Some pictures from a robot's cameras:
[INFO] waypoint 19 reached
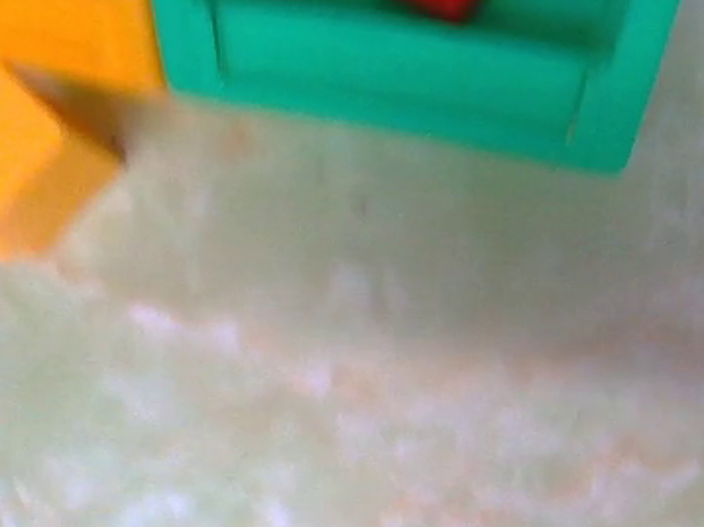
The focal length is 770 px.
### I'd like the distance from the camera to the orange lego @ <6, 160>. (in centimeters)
21.2

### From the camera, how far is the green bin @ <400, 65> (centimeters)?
18.6

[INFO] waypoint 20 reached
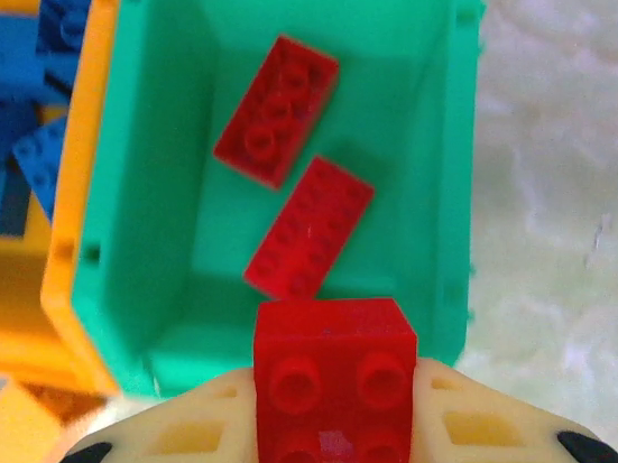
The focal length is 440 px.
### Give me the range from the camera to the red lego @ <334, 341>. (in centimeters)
7.7

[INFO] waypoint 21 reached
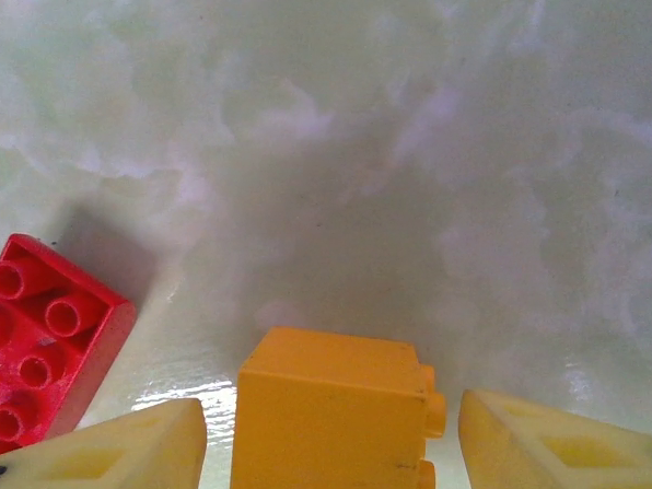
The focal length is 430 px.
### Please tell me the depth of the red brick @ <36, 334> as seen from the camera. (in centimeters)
10.4

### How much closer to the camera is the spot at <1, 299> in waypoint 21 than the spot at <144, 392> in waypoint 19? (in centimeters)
12.4

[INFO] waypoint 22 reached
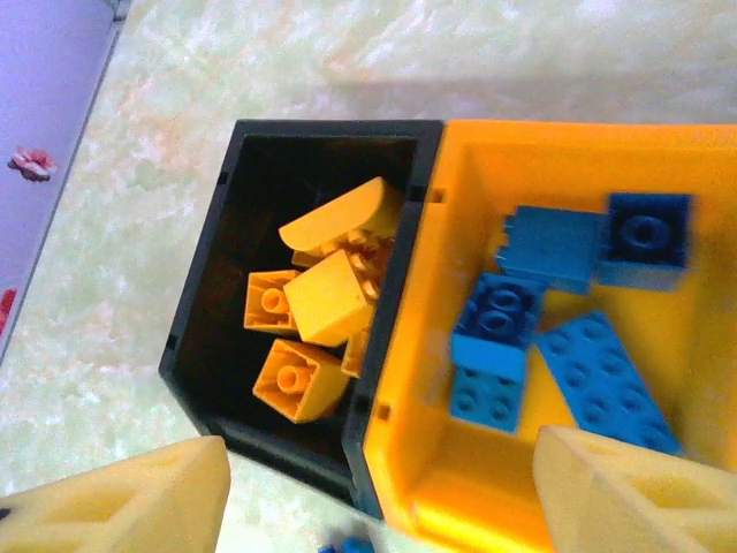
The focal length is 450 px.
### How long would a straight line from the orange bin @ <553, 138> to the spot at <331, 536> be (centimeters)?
23.3

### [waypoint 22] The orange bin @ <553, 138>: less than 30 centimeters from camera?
Yes

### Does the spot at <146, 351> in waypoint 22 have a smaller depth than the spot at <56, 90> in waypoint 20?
No

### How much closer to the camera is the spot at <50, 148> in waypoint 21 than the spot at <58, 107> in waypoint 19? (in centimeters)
10.7

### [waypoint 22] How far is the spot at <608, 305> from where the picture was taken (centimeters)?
21.5

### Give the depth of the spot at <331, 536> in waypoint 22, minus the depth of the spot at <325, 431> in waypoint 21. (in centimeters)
16.7

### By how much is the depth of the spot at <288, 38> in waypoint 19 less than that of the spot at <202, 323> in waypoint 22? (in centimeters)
4.6

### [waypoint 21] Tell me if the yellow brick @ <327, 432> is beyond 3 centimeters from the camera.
Yes

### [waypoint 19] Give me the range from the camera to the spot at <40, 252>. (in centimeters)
23.9

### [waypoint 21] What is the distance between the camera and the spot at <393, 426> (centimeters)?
8.2

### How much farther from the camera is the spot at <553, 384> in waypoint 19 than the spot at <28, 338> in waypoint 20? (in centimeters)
3.2

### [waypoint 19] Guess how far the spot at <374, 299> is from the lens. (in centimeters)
22.0

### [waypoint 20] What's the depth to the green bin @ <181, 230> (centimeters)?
19.5

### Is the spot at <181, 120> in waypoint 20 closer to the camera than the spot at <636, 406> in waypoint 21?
No

